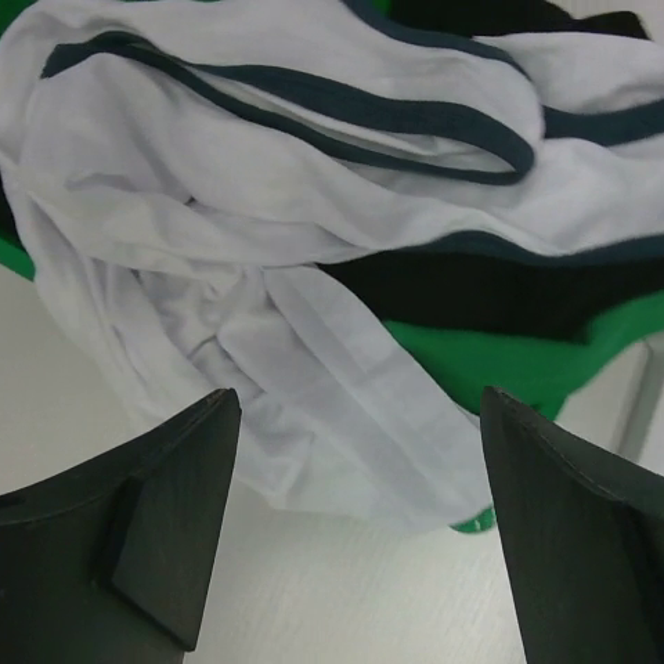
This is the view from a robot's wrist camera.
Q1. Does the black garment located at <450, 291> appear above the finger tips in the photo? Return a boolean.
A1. True

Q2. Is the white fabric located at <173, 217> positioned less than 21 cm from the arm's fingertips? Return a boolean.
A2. True

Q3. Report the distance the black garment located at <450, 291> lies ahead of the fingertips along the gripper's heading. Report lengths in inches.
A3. 4.2

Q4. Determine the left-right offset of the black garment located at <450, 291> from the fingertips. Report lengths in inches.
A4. 1.8 to the right

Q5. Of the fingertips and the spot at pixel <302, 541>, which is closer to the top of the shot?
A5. The fingertips

